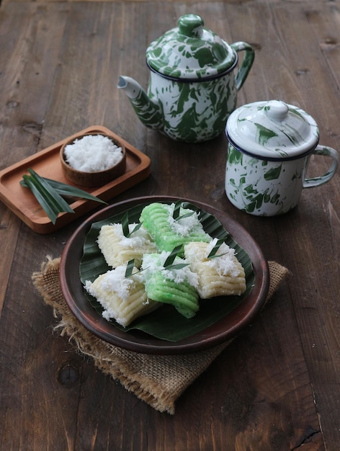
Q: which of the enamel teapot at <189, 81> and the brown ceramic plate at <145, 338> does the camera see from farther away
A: the enamel teapot
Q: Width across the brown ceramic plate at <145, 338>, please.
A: 20.6 cm
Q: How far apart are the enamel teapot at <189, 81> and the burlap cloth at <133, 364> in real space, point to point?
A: 36.7 cm
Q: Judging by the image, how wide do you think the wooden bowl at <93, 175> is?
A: 7.9 cm
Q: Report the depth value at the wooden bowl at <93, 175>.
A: 93.5 cm
